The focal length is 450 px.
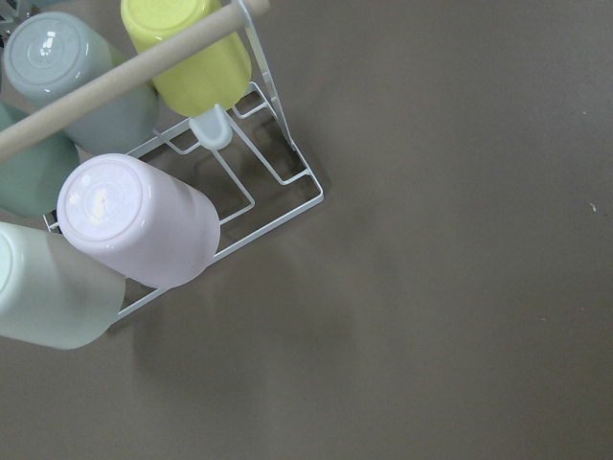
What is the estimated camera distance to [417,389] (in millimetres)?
350

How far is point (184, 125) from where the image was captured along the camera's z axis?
416 mm

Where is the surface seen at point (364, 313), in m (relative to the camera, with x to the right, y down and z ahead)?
(0.047, 0.067, 0.368)

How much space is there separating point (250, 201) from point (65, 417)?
237 millimetres

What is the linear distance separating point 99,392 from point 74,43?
0.891 ft

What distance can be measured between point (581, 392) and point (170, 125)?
416 millimetres

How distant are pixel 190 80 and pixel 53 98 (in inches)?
3.33

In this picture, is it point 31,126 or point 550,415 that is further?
point 550,415

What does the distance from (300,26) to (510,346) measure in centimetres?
34.8

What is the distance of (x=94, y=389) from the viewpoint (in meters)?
0.37

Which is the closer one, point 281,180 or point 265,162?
point 265,162

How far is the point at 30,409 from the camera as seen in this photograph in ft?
1.23

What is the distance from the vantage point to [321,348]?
1.195 ft

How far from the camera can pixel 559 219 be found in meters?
0.37

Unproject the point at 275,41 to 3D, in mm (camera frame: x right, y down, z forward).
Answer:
(-31, -187, 437)

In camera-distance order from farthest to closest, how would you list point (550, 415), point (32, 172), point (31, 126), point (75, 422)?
point (75, 422) → point (550, 415) → point (32, 172) → point (31, 126)

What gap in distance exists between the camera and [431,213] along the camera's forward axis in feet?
1.25

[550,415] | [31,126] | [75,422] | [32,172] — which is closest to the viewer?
[31,126]

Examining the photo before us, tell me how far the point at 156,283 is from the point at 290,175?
16.3 centimetres

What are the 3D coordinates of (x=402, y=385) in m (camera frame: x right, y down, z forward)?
(0.076, 0.121, 0.352)

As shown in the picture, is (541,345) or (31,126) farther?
(541,345)

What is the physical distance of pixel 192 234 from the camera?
0.27 meters

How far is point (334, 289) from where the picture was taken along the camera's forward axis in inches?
14.74
